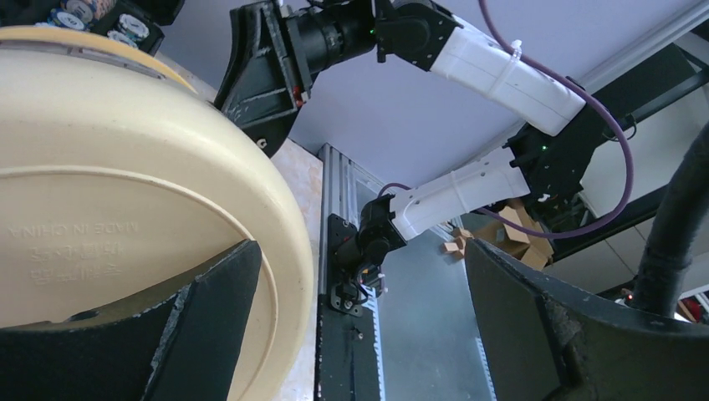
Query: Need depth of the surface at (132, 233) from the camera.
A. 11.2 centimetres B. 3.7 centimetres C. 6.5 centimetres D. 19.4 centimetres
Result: A
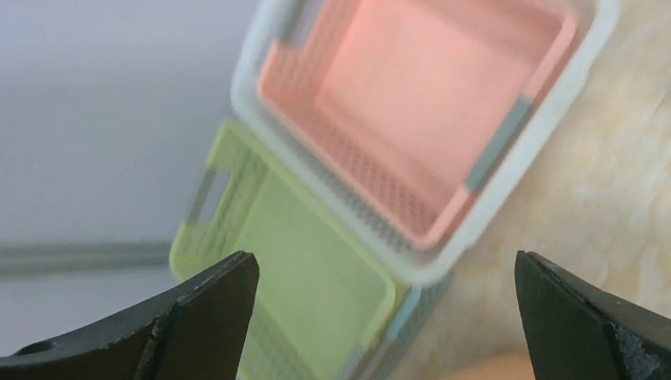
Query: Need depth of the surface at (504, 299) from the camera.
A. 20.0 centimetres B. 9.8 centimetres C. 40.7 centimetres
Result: C
